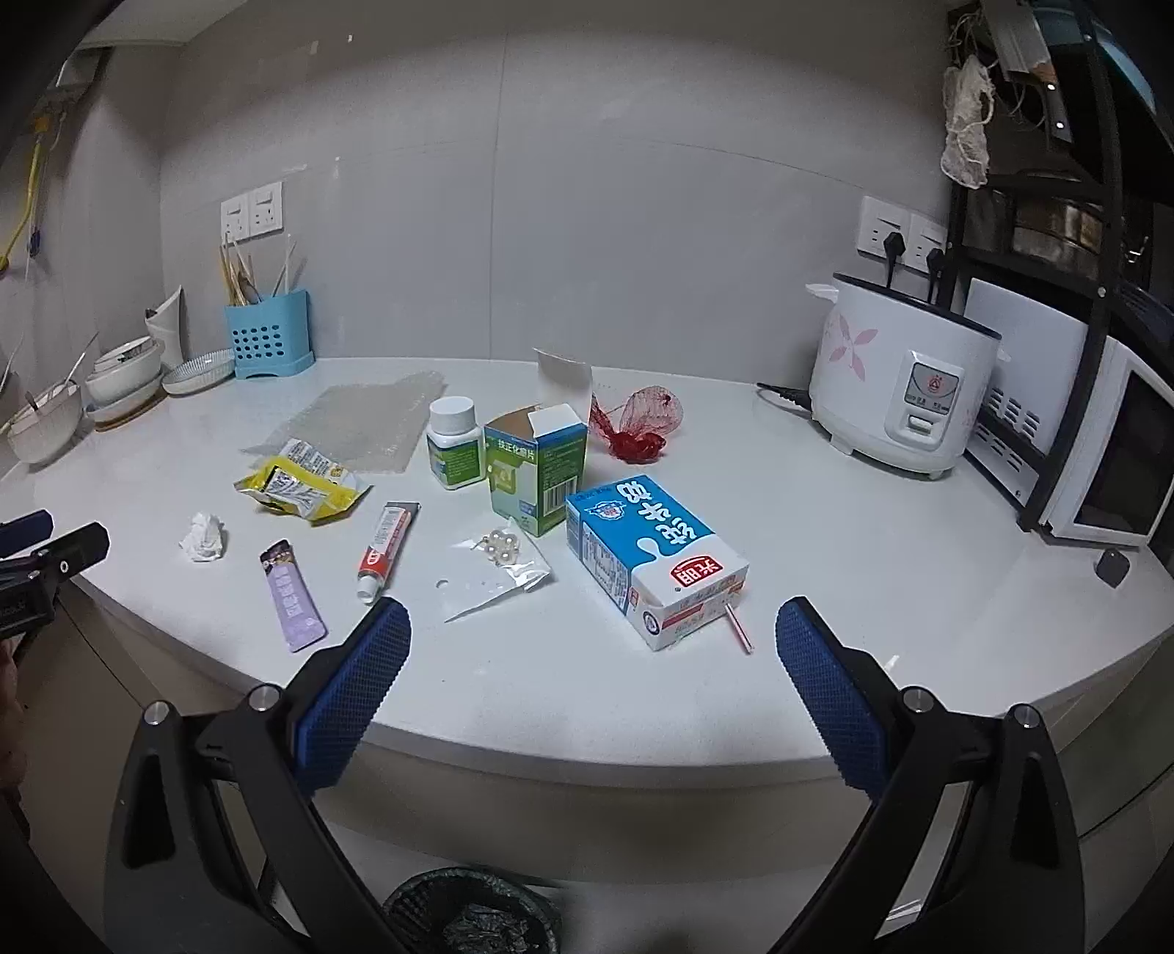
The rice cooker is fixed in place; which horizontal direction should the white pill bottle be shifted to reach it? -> Right
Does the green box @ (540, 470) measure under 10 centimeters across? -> Yes
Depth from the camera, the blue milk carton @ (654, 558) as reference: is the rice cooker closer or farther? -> Farther
